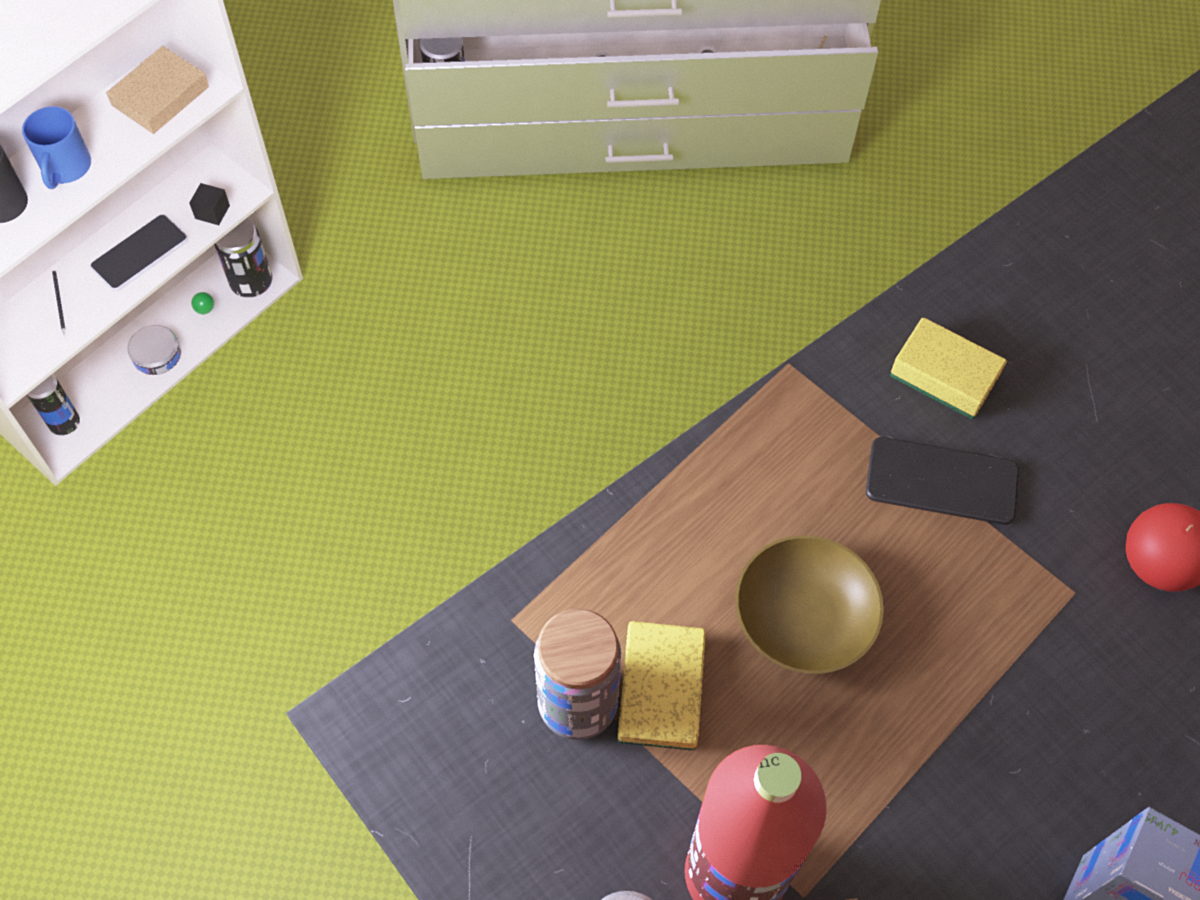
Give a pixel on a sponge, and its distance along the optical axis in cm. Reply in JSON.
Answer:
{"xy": [947, 368], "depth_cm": 148.3}

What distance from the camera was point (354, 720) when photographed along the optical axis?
1.340 meters

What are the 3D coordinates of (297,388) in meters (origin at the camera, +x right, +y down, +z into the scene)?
(-0.519, -0.106, 2.537)

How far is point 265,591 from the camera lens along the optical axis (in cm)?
236.2

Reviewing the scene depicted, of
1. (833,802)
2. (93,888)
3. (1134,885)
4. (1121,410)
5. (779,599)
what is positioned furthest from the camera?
(93,888)

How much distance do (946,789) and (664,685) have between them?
0.267 m

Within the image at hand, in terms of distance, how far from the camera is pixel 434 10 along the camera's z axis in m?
2.420

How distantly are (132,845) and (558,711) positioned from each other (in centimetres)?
117.0

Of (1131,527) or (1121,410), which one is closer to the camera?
(1131,527)

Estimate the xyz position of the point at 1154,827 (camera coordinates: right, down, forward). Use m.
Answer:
(0.425, 0.290, 1.135)

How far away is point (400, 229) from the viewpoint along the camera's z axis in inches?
106.13

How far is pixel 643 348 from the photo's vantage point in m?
2.584

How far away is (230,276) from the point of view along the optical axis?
2.557 metres

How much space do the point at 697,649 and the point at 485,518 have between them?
43.89 inches

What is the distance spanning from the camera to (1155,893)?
111.2 centimetres

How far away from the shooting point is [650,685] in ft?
4.373

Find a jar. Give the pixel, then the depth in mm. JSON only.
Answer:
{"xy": [577, 673], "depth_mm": 1205}

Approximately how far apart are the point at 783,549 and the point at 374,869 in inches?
41.37

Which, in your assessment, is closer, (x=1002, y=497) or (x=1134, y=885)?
(x=1134, y=885)
